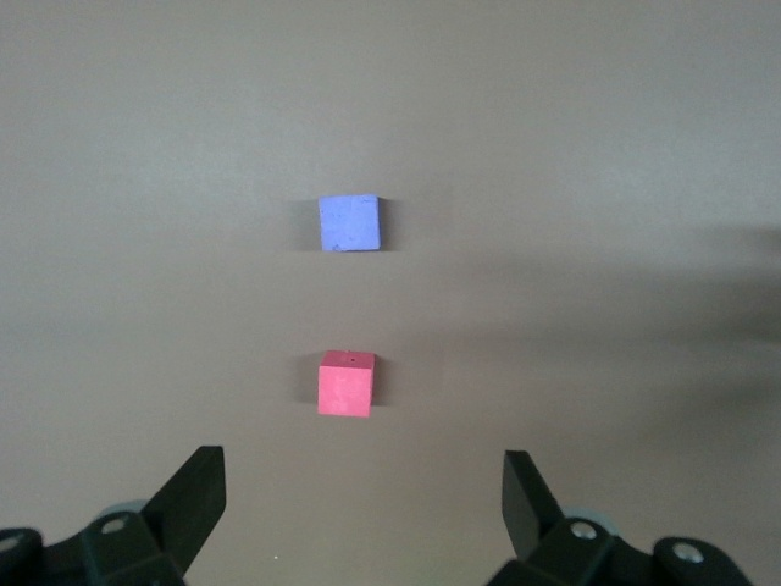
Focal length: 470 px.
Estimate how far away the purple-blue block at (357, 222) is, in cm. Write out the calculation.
Actual span ≈ 6.1 cm
Edges: (321, 224), (378, 222)
Span in pixels = √((378 − 321)² + (224 − 222)²) = 57 px
Depth = focal length × actual span / span in pixels = 470 × 6.1 / 57 = 50.3 cm
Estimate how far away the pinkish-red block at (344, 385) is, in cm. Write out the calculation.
Actual span ≈ 7.6 cm
Edges: (343, 415), (347, 352)
Span in pixels = √((347 − 343)² + (415 − 352)²) = 63 px
Depth = focal length × actual span / span in pixels = 470 × 7.6 / 63 = 56.7 cm
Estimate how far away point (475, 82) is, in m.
0.535
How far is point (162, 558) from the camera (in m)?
0.087
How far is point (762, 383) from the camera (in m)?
0.595
